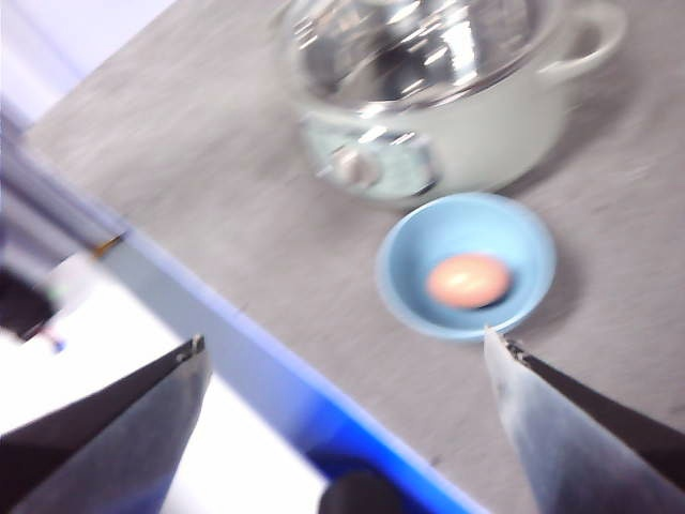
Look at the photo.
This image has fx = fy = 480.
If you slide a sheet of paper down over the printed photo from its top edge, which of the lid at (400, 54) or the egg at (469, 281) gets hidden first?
The lid
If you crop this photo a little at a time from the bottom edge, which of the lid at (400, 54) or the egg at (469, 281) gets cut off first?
The egg
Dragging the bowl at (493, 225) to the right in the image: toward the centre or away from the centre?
Away from the centre
